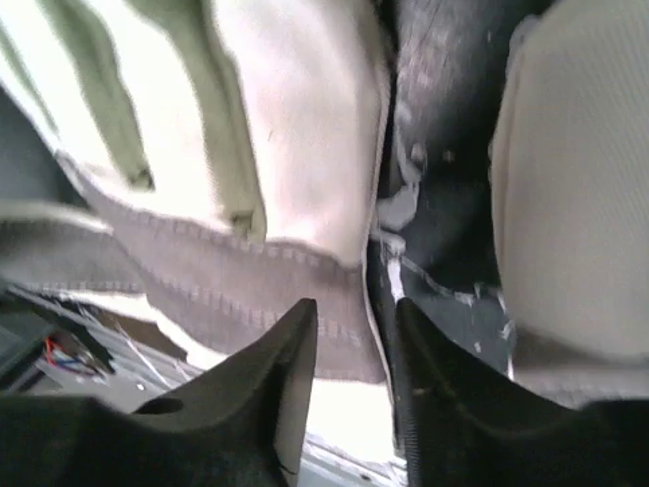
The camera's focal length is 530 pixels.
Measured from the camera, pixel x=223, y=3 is 9.3 centimeters away.
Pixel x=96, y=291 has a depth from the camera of 24.4 centimeters.
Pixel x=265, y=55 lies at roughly 9.9 centimeters from the camera.
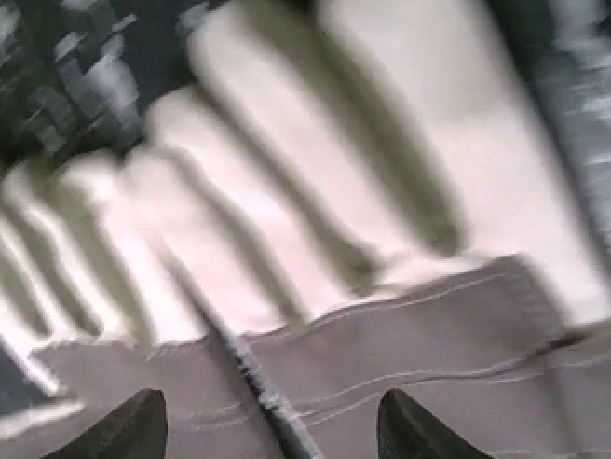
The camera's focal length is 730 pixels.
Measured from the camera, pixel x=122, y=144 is 26.1 centimeters away.
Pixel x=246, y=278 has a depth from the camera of 25.0 centimeters.
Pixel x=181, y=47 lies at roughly 22.8 centimeters from the camera.
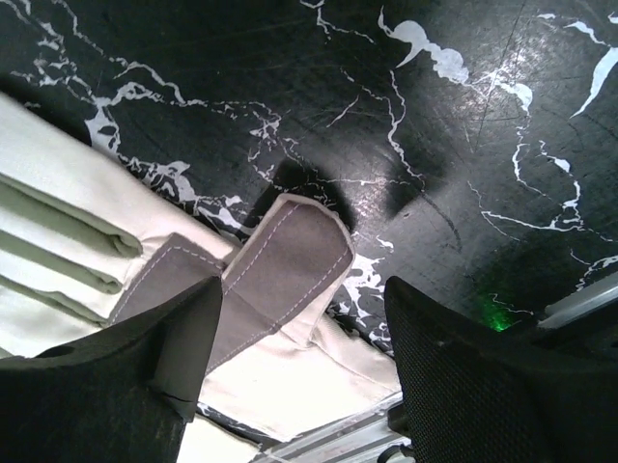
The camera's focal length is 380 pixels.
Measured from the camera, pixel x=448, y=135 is 13.5 centimeters away.
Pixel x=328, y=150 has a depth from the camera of 14.5 centimeters.
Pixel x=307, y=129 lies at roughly 14.1 centimeters from the camera.
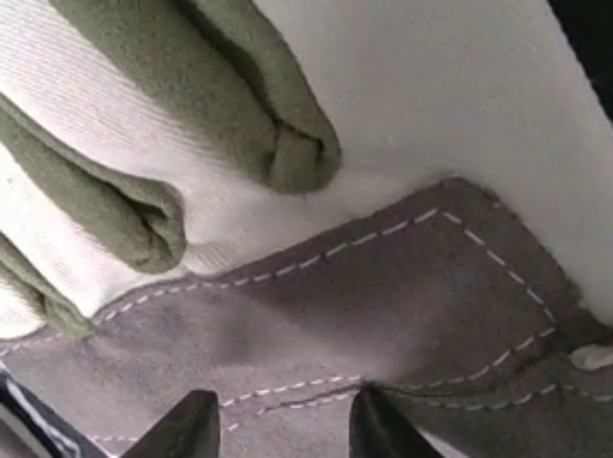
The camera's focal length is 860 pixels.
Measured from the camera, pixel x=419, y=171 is 10.6 centimeters away.
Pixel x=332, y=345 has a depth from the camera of 13.1 centimeters.
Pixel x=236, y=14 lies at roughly 9.8 centimeters from the camera.
